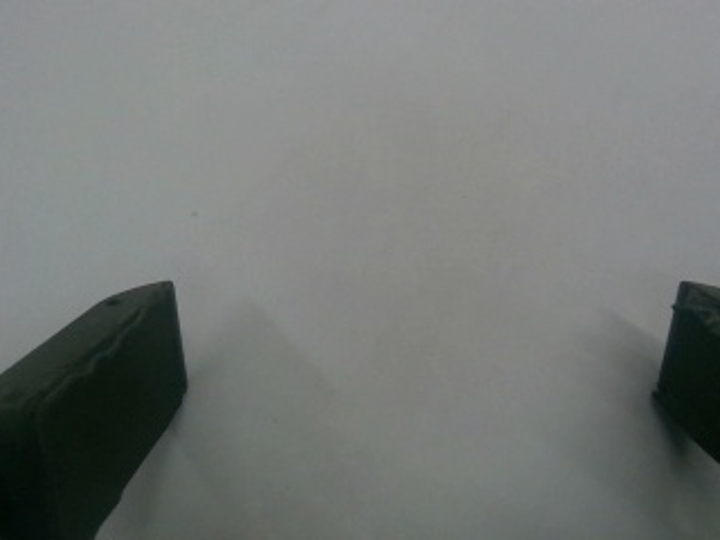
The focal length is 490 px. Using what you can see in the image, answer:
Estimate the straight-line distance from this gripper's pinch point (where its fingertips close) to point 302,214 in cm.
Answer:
3.2

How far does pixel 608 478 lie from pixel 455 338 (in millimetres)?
37

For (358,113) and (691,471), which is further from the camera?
(358,113)

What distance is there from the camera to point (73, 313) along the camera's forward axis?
0.10 m

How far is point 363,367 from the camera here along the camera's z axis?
9.8 cm

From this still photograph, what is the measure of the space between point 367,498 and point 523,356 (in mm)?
41

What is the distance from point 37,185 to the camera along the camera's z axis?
120mm

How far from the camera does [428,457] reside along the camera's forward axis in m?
0.09

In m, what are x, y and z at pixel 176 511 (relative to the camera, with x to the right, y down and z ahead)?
(-0.033, 0.044, 0.089)

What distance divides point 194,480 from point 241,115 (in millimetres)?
87

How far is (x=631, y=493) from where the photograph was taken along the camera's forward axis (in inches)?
3.40

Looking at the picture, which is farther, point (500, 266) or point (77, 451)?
point (500, 266)

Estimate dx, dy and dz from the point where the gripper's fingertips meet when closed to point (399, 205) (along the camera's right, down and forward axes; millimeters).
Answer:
(-4, -21, 2)

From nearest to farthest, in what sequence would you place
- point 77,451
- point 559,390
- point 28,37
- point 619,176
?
point 77,451 → point 559,390 → point 619,176 → point 28,37

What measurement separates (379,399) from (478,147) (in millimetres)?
67

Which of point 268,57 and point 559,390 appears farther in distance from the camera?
point 268,57

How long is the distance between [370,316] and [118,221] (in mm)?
63

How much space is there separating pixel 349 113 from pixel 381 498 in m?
0.09

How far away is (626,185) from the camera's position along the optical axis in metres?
0.11

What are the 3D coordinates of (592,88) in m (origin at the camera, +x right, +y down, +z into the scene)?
(0.062, -0.049, 0.128)

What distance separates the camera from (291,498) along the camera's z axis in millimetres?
89

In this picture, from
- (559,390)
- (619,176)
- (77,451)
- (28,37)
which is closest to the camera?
(77,451)

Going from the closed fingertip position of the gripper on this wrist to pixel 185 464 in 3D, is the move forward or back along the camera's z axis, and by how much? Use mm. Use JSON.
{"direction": "back", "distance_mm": 21}

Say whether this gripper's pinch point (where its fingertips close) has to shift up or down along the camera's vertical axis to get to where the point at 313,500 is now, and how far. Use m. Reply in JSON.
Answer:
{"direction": "down", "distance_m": 0.035}

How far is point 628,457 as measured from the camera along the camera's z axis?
89 millimetres

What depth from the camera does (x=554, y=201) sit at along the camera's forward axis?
4.45 inches

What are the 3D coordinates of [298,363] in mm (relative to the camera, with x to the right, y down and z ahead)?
(-12, 19, 99)
